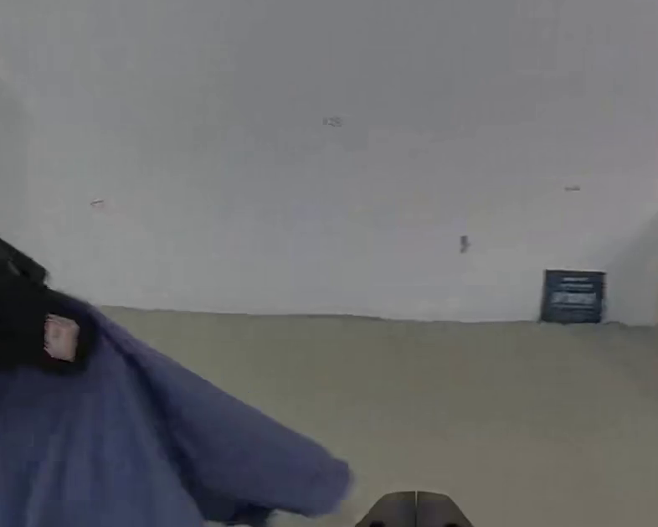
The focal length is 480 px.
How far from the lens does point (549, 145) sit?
1.076 m

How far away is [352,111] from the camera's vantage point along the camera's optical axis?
1118 millimetres

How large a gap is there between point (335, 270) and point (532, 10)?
0.831 meters

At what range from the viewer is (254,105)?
3.741 feet

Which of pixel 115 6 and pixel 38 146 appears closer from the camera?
pixel 115 6

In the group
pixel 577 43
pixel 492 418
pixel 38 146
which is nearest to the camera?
pixel 492 418

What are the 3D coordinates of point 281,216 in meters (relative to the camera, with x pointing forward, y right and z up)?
(1.188, -0.119, 0.116)

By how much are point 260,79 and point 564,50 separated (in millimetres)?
762

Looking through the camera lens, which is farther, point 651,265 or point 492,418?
point 651,265

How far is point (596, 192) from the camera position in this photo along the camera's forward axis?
108.3 cm

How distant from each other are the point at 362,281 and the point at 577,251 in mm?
570

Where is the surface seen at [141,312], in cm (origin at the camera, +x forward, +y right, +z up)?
(121.3, -50.0, -12.2)

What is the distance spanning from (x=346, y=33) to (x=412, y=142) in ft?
1.038

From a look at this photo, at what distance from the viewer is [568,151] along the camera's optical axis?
42.26 inches

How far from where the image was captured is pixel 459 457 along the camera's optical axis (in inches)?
22.40

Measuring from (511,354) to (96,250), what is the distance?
1111mm

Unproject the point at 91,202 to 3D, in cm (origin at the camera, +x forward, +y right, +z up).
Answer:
(124.0, -66.7, 17.2)

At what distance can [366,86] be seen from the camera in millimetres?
1102

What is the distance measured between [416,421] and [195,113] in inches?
36.03

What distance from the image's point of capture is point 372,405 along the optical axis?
717 mm

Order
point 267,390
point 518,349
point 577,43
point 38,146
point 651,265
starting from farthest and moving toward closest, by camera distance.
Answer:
point 38,146 > point 651,265 > point 577,43 > point 518,349 > point 267,390

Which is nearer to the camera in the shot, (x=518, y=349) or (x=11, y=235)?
(x=518, y=349)

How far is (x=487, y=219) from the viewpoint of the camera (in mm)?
1133
